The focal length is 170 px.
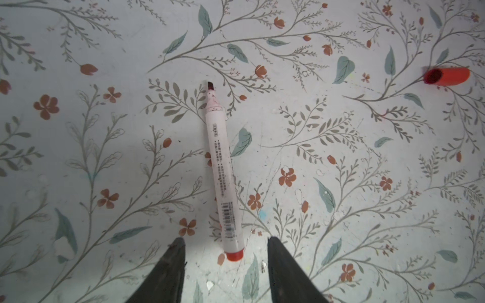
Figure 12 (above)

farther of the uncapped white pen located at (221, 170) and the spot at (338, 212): the spot at (338, 212)
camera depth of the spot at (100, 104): 0.134 m
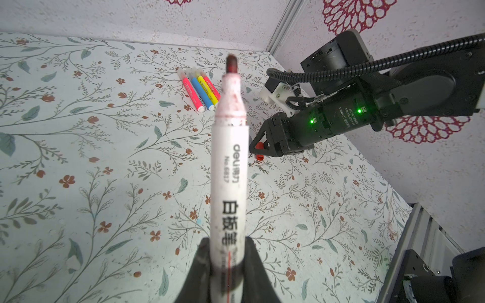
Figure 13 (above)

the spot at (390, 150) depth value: 0.539 m
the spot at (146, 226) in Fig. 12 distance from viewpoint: 0.130 m
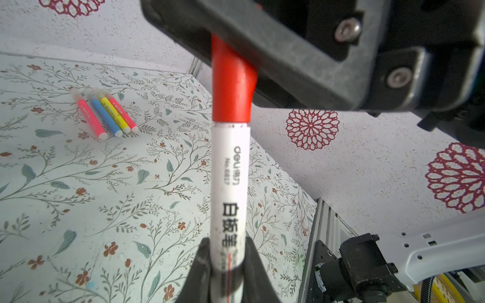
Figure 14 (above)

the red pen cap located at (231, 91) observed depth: 0.060 m
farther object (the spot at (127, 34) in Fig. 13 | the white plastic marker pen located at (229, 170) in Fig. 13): the spot at (127, 34) in Fig. 13
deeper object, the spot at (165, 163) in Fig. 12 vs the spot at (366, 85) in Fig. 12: the spot at (366, 85) in Fig. 12
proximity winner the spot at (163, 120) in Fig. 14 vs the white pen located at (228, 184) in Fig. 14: the white pen located at (228, 184) in Fig. 14
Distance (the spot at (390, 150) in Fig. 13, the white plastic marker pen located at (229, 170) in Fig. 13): 0.703 m
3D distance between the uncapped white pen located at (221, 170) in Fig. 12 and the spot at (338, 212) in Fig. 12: 0.117 m
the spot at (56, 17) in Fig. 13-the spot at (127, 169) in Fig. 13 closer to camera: the spot at (127, 169) in Fig. 13
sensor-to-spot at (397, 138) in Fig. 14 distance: 0.483 m
